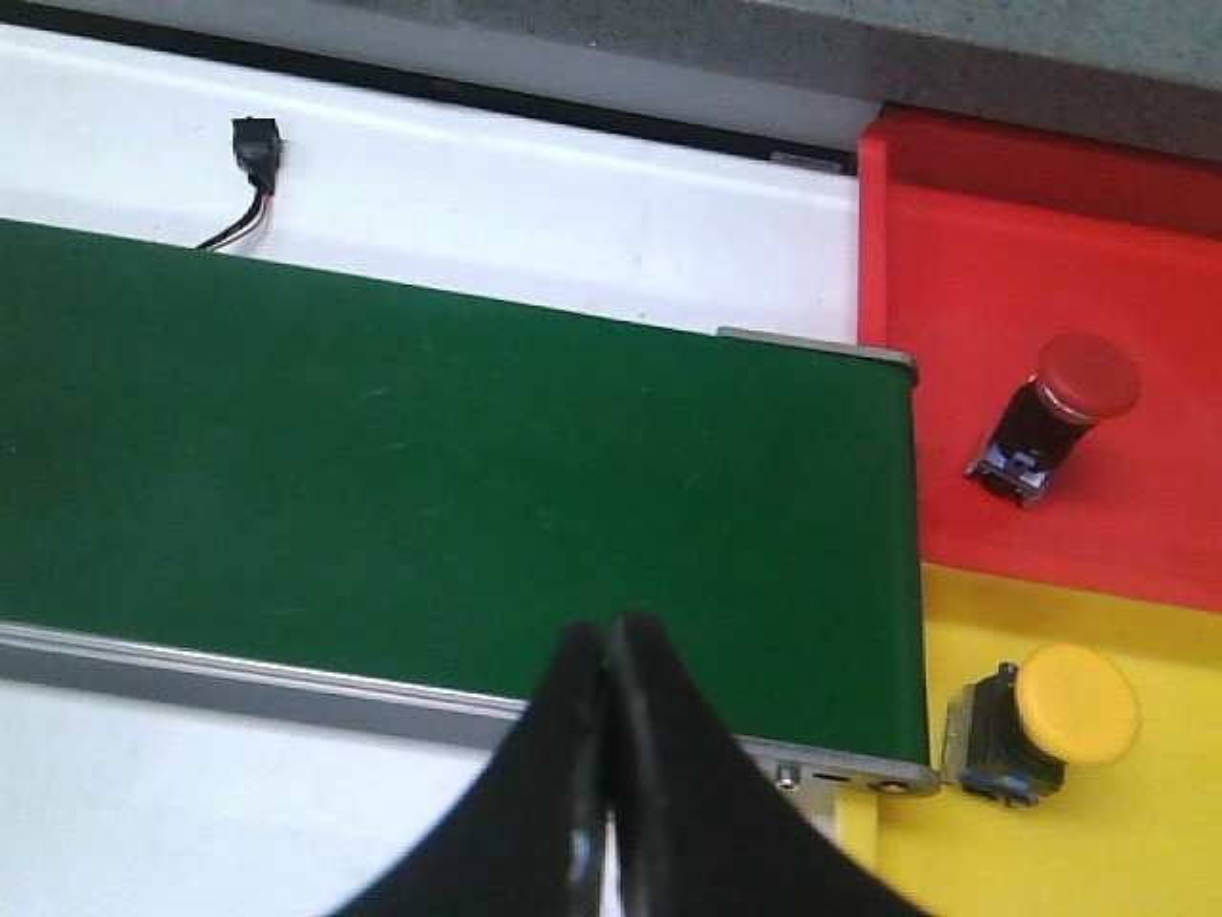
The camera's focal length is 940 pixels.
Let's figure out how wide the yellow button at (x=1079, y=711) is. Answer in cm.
3.6cm
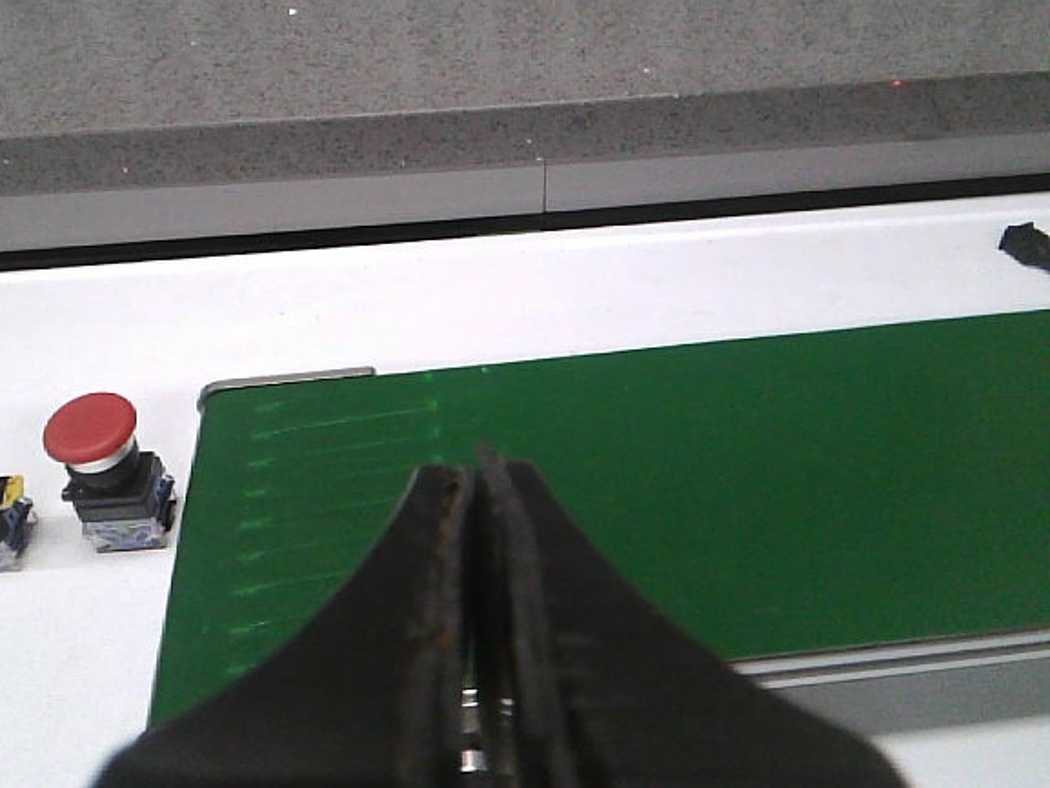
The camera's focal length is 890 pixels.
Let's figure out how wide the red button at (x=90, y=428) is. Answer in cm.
3.7cm
